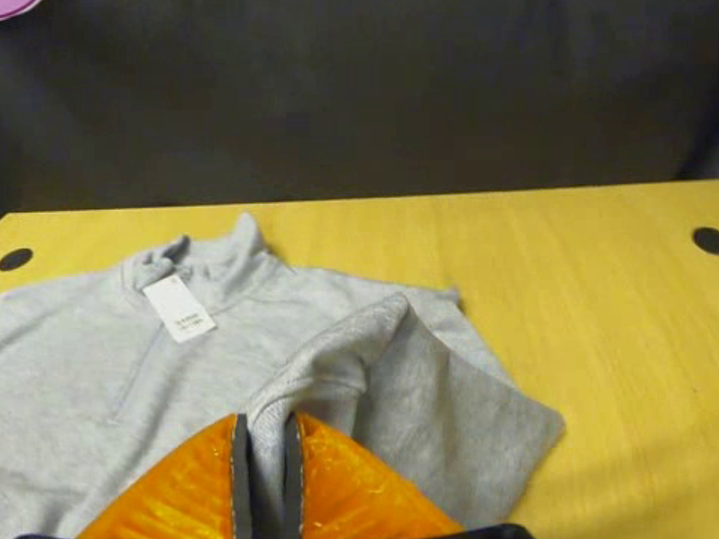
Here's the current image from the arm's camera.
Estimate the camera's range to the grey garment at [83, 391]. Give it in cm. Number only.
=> 32.6
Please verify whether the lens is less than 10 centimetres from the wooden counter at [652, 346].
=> No
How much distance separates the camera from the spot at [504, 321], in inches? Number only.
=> 15.6
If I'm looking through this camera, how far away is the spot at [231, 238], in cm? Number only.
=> 49.1
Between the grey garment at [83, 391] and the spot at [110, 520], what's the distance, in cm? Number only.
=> 30.7
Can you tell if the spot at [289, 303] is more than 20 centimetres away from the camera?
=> Yes
